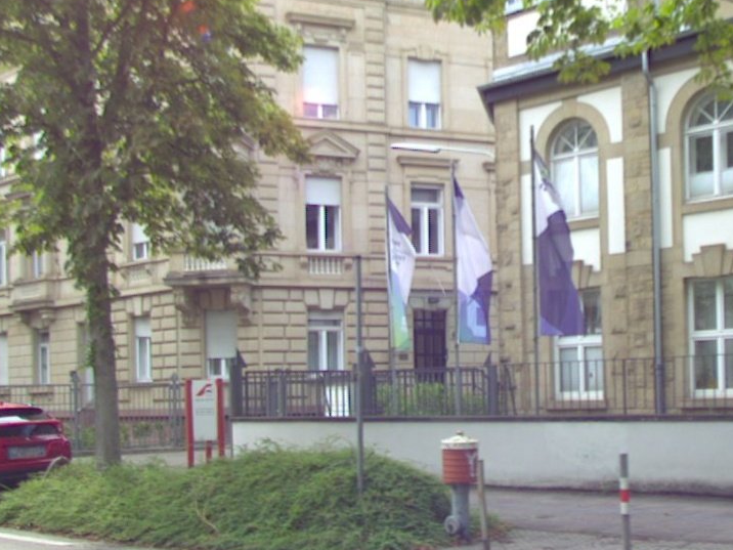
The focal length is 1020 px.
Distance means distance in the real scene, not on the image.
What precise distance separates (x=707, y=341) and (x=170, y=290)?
51.6 feet

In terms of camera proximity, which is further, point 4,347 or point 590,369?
point 4,347

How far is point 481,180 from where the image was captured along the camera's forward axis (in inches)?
1288

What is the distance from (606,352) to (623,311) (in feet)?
2.91

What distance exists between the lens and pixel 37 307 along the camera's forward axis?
3530cm

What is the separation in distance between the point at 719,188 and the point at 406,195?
13.7 m

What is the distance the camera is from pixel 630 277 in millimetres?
20025

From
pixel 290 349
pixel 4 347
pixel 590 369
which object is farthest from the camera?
pixel 4 347

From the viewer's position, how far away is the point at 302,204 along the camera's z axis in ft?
101

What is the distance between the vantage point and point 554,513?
1199 centimetres

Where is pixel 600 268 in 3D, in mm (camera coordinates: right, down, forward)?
(4779, -129, 20640)

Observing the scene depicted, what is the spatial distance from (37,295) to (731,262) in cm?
2475

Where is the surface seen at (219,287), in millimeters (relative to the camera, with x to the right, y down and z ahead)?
(-4049, 364, 29012)

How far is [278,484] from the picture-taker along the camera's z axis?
11.5 m

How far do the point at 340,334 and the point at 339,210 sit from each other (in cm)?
363

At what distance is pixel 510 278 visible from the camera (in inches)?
869

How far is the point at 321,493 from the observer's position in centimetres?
1066

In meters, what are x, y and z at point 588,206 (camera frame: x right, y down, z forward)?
(4.63, -1.38, 21.17)

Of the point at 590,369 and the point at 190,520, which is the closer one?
the point at 190,520

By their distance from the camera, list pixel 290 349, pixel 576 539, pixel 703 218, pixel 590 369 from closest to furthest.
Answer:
pixel 576 539
pixel 703 218
pixel 590 369
pixel 290 349

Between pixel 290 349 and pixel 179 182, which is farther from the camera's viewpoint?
pixel 290 349

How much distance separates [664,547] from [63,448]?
427 inches

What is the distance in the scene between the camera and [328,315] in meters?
30.7
